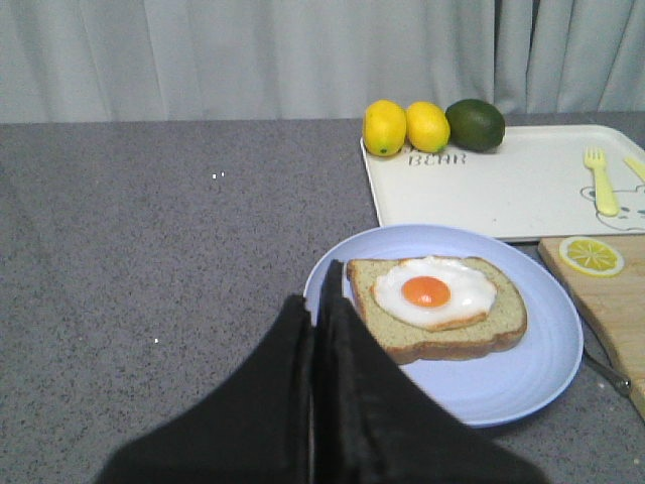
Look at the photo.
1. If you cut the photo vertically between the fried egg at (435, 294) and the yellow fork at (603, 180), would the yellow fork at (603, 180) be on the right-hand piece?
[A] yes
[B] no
[A]
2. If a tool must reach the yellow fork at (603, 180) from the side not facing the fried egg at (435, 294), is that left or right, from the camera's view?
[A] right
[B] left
[A]
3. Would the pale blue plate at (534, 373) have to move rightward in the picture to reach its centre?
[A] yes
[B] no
[B]
